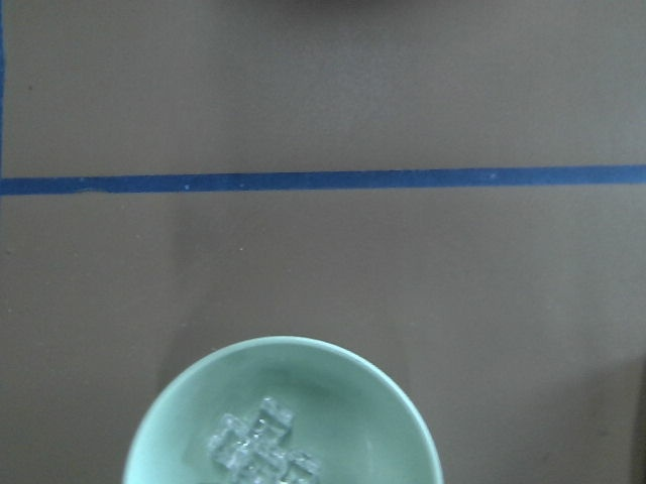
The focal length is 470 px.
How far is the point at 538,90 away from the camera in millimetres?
257

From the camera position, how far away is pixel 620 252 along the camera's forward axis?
0.25 metres

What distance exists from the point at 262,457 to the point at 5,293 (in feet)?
0.55

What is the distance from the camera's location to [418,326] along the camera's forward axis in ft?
0.83

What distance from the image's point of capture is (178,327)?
0.838ft

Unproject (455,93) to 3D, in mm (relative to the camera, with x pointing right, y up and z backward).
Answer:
(73, 81, -258)

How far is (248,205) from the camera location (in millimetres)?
258

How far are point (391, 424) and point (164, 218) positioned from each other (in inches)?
6.44

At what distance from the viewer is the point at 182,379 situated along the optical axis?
224 millimetres

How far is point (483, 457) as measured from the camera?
0.25 metres

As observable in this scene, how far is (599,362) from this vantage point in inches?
9.76

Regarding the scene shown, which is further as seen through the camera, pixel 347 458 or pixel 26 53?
pixel 26 53

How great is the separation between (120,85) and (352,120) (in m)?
0.13

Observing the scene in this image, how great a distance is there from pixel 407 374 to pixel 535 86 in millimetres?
173

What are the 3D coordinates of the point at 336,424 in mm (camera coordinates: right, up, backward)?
(7, -97, -247)

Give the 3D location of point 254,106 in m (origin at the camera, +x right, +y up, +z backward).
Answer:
(-0.039, 0.075, -0.261)

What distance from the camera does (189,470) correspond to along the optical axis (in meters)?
0.23

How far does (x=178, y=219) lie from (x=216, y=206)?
0.074 feet

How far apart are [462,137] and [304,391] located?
0.531 ft
